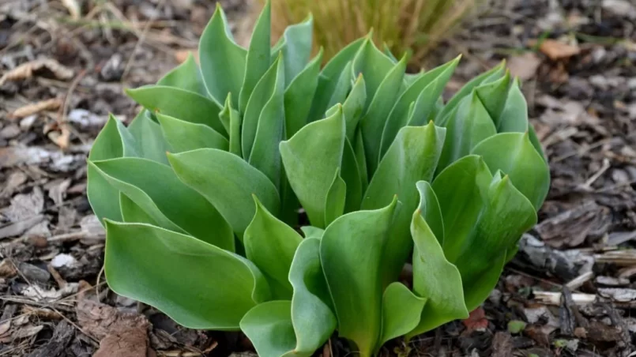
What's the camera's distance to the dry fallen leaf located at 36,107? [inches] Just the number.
33.9
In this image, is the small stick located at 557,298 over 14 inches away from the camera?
Yes.
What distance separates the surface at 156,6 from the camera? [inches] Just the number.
42.6
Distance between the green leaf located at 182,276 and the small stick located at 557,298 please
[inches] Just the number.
10.0
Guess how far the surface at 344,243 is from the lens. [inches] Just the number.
21.4
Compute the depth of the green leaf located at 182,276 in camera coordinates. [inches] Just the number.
22.6
